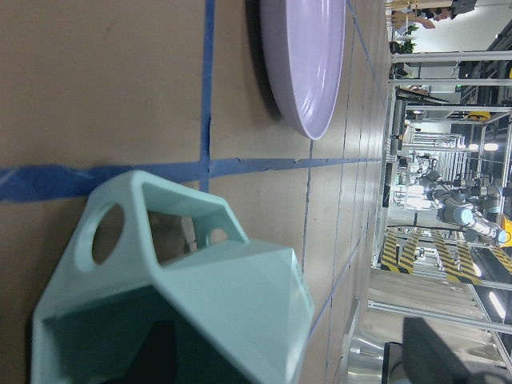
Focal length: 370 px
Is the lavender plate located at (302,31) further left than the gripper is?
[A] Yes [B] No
[B]
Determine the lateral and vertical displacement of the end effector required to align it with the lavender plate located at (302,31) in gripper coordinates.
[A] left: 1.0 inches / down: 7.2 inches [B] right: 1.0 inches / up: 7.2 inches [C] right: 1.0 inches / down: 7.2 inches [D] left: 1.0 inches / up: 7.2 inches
[B]
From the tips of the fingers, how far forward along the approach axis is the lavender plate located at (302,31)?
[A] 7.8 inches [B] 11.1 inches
[A]
